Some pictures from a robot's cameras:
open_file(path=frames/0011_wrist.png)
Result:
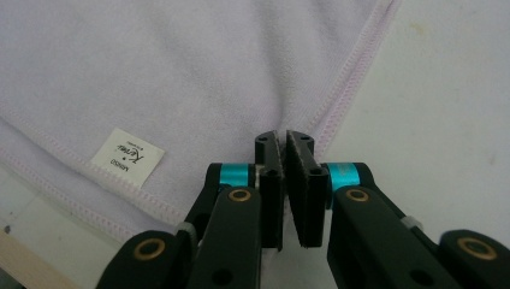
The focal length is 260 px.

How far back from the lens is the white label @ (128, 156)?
12.4 cm
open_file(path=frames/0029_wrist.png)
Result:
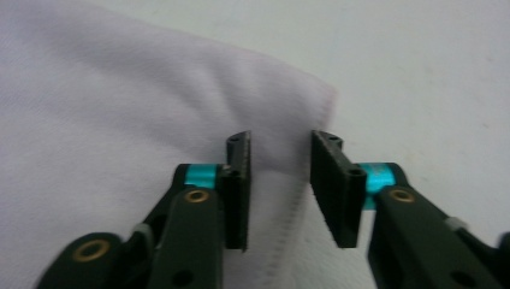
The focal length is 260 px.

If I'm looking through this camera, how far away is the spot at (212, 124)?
12.2 cm
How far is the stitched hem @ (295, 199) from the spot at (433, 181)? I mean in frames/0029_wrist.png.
8.2 cm
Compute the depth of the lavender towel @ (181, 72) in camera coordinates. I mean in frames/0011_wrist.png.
14.6 cm
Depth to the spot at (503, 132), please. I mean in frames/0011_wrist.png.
11.8 cm
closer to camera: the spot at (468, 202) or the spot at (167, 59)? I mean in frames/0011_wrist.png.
The spot at (468, 202)
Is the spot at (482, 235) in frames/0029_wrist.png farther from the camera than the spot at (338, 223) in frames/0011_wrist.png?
Yes
